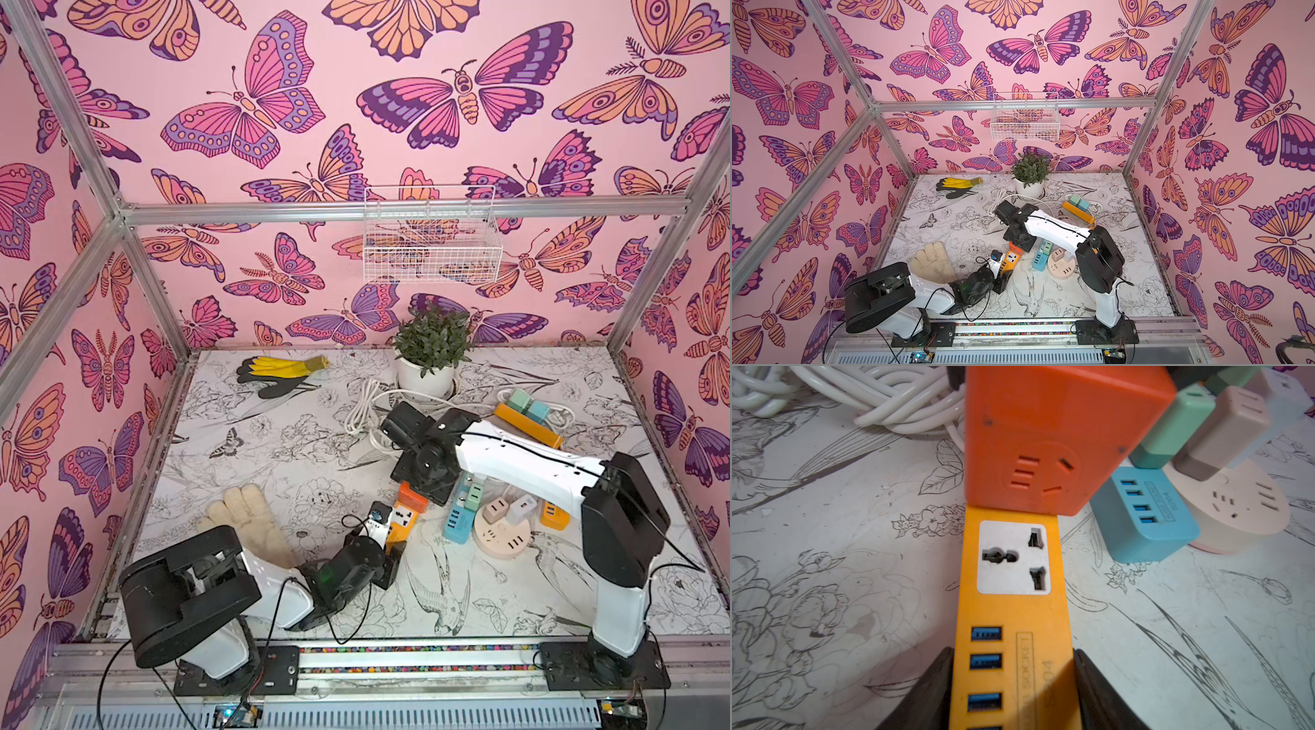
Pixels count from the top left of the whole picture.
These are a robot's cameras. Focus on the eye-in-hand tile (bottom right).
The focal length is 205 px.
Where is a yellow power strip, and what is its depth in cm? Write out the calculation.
Location: (1013, 606)
Edges: (957, 617), (1069, 617)
Span in pixels = 1069 − 957 = 112 px
Real span ≈ 4.5 cm
Depth = focal length × real span ÷ span in pixels = 205 × 4.5 ÷ 112 = 8.2 cm
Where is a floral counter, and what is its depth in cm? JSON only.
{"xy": [842, 586], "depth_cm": 11.4}
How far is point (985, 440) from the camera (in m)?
0.066
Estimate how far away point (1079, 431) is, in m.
0.063
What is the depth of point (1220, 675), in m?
0.121
